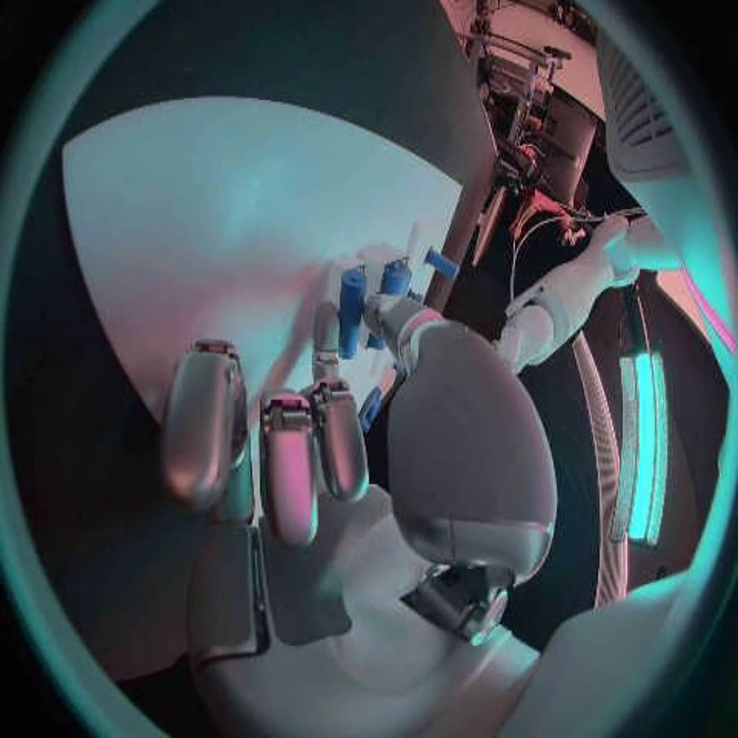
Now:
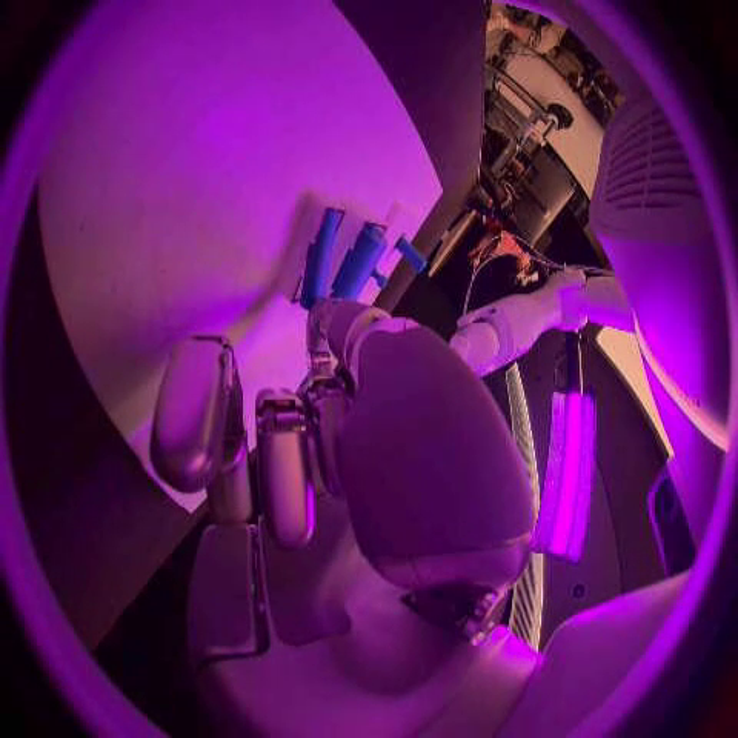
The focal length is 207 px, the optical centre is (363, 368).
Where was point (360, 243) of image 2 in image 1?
[385, 285]
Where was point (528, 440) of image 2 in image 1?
[603, 413]
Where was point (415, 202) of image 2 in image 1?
[436, 212]
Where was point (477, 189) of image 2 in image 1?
[499, 166]
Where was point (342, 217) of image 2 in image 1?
[362, 270]
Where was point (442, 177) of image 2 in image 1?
[457, 177]
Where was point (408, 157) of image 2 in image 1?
[414, 180]
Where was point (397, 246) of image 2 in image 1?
[427, 261]
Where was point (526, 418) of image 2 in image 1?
[600, 390]
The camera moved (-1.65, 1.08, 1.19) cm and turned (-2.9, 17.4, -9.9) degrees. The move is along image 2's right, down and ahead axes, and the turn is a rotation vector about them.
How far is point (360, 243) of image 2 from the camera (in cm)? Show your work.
Match in image 1: (385, 285)
Lens distortion: too large to triangulate
Depth ≈ 12.8 cm
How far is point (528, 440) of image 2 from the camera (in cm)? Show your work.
Match in image 1: (603, 413)
Lens distortion: too large to triangulate
Depth ≈ 184.4 cm
